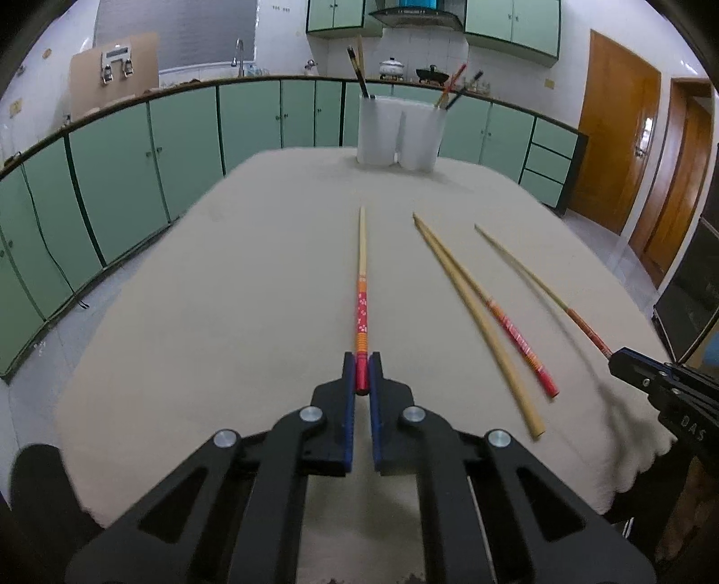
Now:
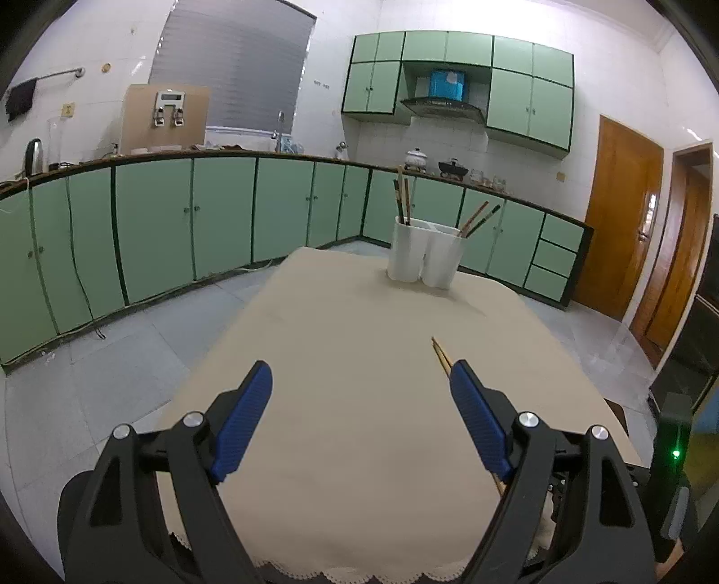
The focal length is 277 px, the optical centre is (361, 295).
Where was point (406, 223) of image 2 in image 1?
[370, 97]
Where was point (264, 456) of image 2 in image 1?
[173, 389]
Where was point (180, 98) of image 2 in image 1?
[127, 50]
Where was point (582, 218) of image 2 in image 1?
[575, 125]
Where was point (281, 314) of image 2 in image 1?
[224, 212]
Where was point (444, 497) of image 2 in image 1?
hidden
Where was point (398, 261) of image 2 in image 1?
[367, 142]
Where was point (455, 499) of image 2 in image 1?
hidden
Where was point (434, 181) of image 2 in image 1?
[413, 87]
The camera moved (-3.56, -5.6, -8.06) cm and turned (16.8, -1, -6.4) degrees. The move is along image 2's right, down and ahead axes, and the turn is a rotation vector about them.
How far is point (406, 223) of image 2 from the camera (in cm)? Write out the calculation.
In image 1: (370, 97)
Lens distortion: too large to triangulate
Depth by eye ≈ 51.5 cm
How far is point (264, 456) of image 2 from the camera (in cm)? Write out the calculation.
In image 1: (173, 389)
Lens distortion: too large to triangulate
Depth by eye ≈ 19.1 cm
